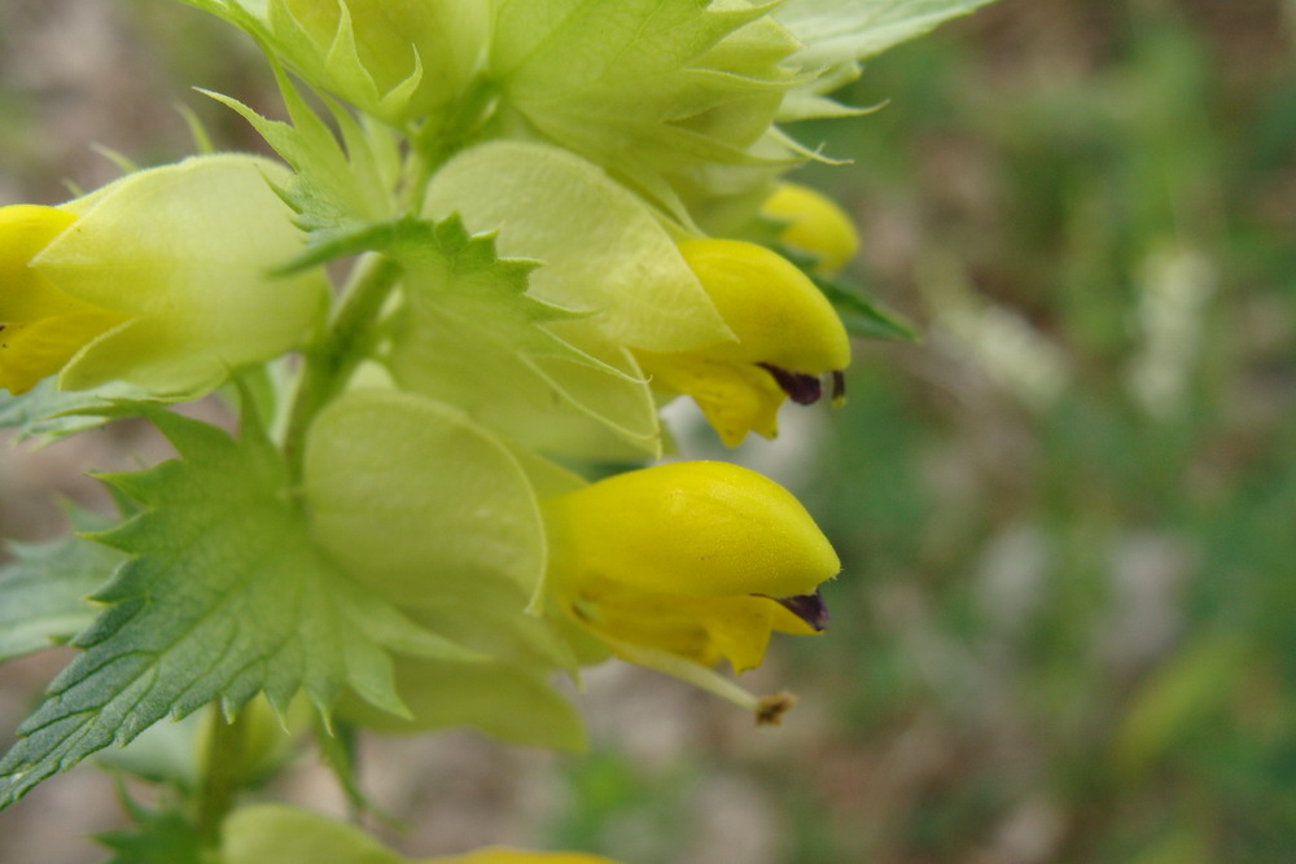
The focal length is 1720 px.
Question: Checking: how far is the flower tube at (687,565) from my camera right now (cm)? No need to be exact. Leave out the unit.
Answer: 6

